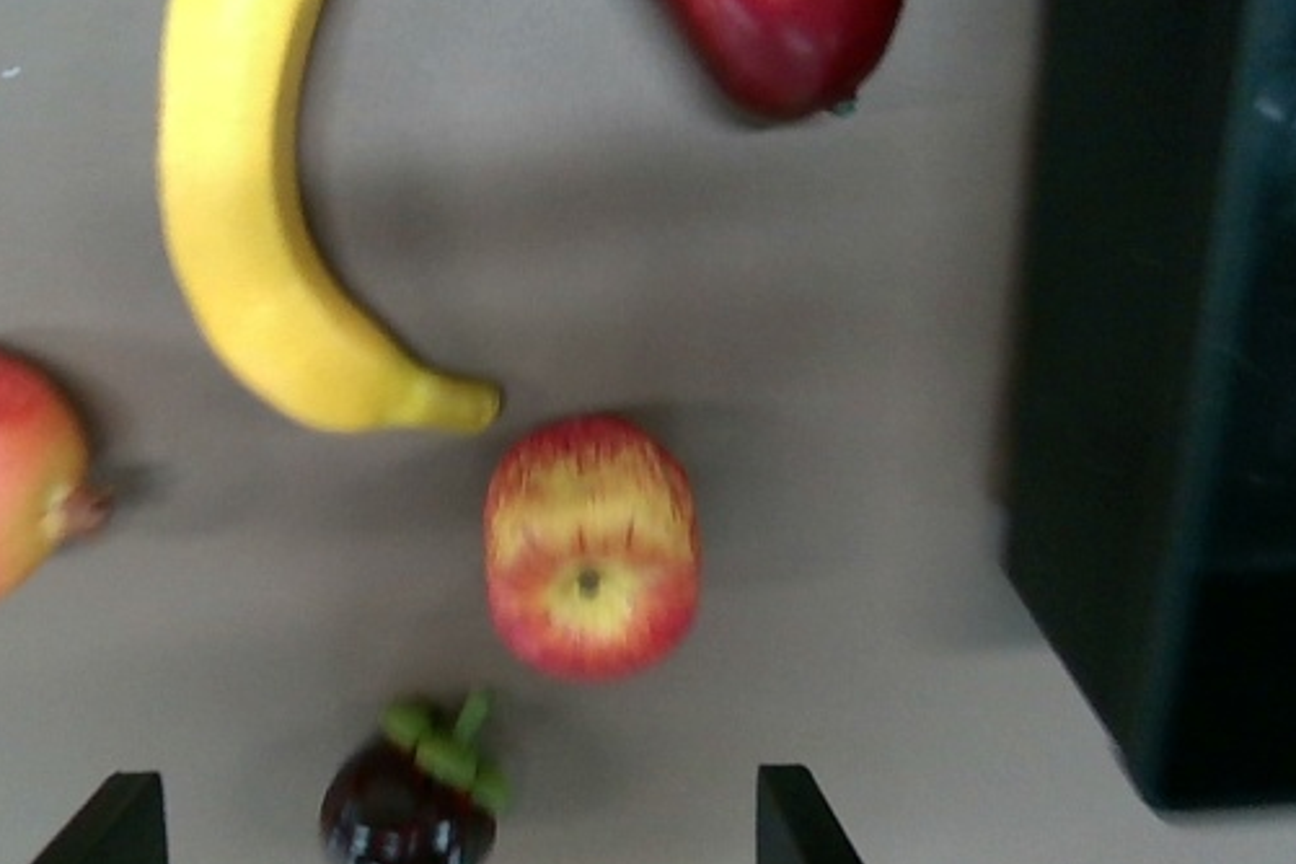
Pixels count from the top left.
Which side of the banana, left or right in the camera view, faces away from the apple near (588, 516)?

Left.

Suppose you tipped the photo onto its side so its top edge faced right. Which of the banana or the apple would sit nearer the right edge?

The banana.

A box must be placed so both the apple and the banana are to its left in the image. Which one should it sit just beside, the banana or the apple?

The apple.

